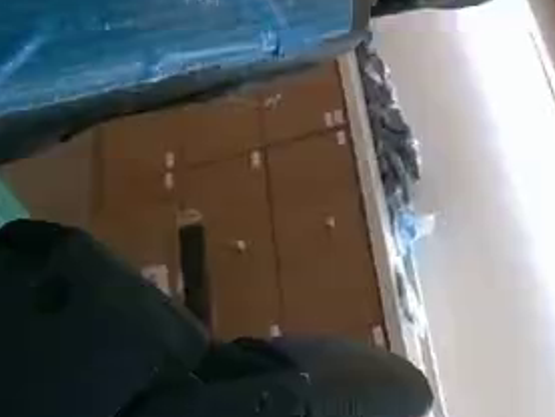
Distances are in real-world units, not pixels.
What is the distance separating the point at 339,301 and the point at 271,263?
22.1cm

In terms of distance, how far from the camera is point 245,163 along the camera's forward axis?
7.497 feet

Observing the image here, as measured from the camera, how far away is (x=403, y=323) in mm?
1891

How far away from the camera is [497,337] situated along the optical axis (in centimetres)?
198.6

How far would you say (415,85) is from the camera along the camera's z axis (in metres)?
2.594

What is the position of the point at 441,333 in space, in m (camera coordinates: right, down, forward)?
(0.437, 0.333, 2.045)

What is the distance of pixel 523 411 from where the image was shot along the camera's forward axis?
1.864 meters

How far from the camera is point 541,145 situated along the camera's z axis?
7.421 feet

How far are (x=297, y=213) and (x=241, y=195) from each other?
0.591 ft

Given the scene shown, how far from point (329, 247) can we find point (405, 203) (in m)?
0.360

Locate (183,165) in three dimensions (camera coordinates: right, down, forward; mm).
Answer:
(-266, -124, 2344)

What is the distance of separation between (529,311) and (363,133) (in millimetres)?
688

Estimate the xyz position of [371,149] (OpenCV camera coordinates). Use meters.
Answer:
(0.273, -0.169, 2.249)

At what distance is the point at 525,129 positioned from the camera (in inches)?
91.36

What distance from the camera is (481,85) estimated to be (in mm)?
2492

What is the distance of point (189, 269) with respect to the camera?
1933mm

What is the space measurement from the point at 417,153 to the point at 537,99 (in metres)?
0.410
